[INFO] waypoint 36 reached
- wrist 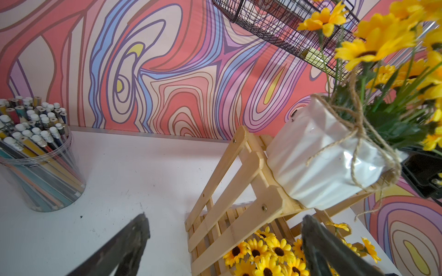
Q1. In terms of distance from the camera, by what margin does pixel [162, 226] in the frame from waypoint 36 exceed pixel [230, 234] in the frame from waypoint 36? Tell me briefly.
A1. Roughly 6 inches farther from the camera.

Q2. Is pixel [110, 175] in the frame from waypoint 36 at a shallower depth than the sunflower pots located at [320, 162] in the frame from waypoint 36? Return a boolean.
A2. false

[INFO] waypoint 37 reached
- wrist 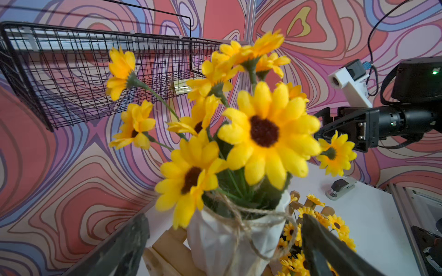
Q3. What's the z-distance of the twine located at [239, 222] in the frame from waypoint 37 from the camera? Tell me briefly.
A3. Roughly 4 inches from the viewpoint.

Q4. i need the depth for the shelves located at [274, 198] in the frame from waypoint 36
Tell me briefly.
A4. 5 inches or so.

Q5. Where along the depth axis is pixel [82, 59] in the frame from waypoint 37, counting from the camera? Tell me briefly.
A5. Pixel [82, 59] in the frame from waypoint 37 sits about 12 inches away.

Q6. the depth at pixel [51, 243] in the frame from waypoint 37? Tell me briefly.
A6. That's 13 inches.

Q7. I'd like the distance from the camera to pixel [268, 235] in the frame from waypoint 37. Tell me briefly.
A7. Around 4 inches.

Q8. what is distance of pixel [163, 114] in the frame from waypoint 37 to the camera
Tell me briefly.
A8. Maybe 20 inches.

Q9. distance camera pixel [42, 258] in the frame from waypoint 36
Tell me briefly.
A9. About 10 inches from the camera.

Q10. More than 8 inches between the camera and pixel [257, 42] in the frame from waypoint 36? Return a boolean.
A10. true

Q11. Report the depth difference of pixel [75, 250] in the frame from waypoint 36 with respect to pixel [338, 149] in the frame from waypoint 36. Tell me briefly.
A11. Around 6 inches deeper.

